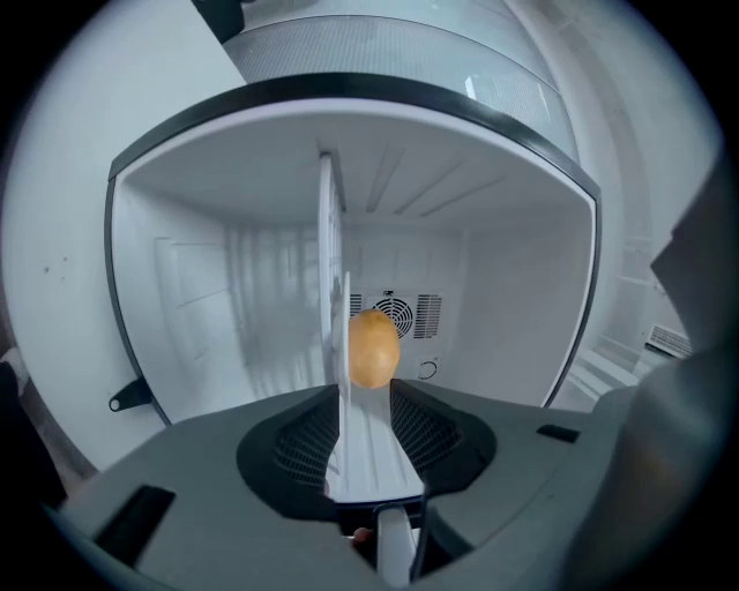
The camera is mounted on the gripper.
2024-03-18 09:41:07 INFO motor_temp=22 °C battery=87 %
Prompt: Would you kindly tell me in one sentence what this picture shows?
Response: A gripper holds a white panel in front of an open, mostly empty white compartment that looks like the inside of a fridge or freezer, with a round orange fruit-like object near the middle.

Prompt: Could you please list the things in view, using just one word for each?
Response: Fruit, gripper, fan, vents, divider

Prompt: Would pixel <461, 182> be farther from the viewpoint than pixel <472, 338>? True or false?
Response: False

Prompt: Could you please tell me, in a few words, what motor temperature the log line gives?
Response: 22 °C

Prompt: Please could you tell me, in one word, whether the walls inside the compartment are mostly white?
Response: Yes

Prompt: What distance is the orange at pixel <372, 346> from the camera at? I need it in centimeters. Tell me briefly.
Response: Roughly 15.0 centimetres from the viewpoint.

